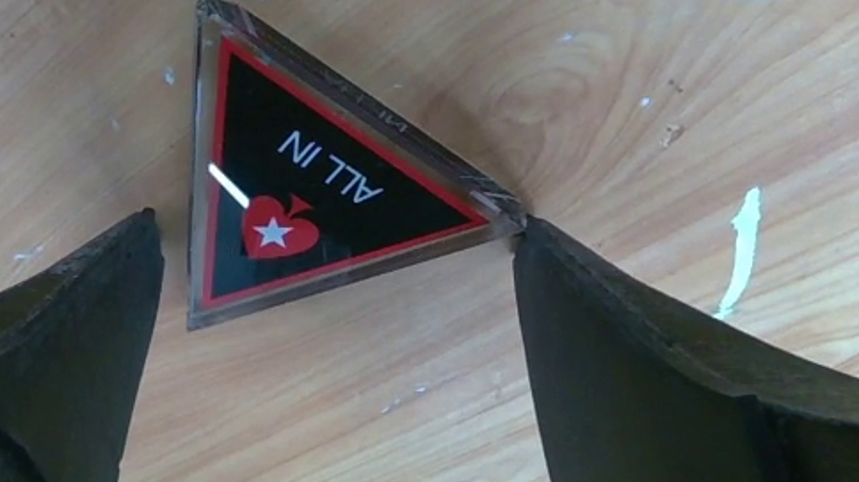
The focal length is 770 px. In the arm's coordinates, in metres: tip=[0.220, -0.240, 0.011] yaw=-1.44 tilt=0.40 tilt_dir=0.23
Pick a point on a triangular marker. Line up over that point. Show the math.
Triangular marker: pixel (333, 198)
Where the gripper would land: (337, 228)
Gap right in the picture ~ -0.001 m
Gap up in the picture ~ 0.010 m
Picture right, in the arm's axes = (cos(yaw), sin(yaw)) = (cos(-1.44), sin(-1.44)) = (0.130, -0.991)
Picture up, in the arm's axes = (-sin(yaw), cos(yaw)) = (0.991, 0.130)
Move = gap right * picture right + gap up * picture up = -0.001 * (0.130, -0.991) + 0.010 * (0.991, 0.130) = (0.010, 0.002) m
Goal = tip + move = (0.220, -0.240) + (0.010, 0.002) = (0.230, -0.238) m
Distance to move = sqrt(0.010**2 + 0.002**2) = 0.010 m
Lined up before the move (within 0.02 m)? 0.010 < 0.02, so yes
